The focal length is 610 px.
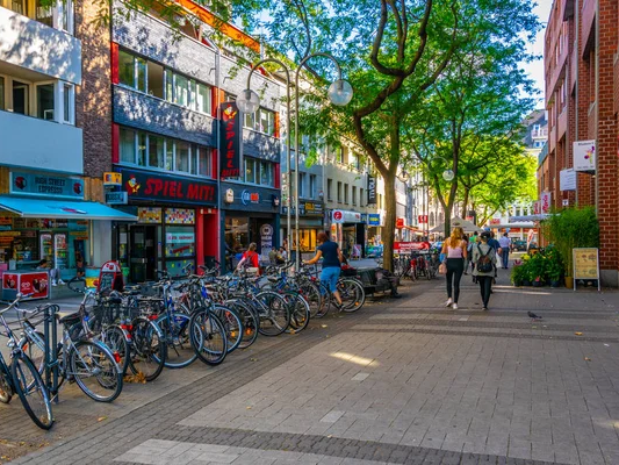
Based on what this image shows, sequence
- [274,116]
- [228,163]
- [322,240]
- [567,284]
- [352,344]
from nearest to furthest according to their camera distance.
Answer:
[352,344]
[322,240]
[567,284]
[228,163]
[274,116]

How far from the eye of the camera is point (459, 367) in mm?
7322

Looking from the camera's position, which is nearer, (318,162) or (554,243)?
(554,243)

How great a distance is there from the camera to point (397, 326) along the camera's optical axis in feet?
35.3

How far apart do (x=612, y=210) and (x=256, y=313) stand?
11.8 m

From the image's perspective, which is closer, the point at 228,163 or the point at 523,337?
the point at 523,337

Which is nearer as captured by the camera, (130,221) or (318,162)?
(130,221)

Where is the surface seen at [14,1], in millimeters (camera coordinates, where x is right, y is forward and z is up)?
(-7848, 16503, 6136)

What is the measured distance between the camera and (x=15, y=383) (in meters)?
5.48

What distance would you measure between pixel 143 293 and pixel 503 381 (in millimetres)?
4944

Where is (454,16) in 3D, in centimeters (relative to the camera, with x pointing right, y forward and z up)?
(379, 1594, 562)

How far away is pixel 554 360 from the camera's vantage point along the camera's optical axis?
25.1ft

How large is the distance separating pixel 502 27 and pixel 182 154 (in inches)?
510

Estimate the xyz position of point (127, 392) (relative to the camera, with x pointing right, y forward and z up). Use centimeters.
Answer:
(-195, 659, -171)

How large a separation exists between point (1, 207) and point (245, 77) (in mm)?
16920

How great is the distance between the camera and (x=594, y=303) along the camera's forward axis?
1347cm

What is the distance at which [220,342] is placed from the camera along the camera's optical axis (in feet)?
26.1

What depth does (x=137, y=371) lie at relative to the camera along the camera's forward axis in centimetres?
714

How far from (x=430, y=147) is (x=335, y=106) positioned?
1796 cm

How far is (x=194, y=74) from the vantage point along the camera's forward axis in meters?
25.0

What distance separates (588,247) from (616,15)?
248 inches

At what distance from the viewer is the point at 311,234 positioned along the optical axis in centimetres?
3882

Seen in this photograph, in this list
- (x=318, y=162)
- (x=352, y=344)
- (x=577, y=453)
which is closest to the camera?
(x=577, y=453)
